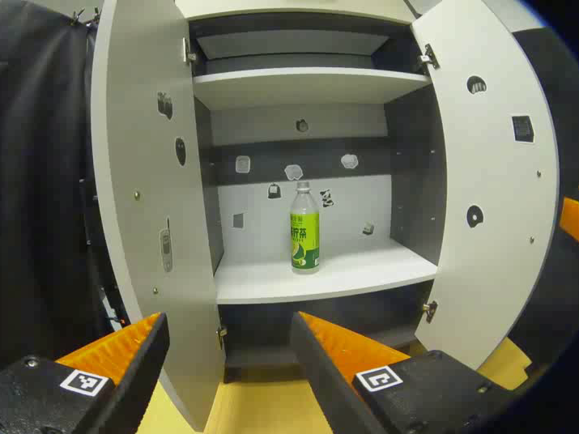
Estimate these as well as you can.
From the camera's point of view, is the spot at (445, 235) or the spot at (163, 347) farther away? The spot at (445, 235).
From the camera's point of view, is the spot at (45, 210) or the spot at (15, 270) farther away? The spot at (45, 210).
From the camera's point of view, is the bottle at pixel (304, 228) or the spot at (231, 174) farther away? The spot at (231, 174).
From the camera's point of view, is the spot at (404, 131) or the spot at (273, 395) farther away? The spot at (404, 131).
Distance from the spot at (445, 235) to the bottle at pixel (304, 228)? Approximately 0.292 m.
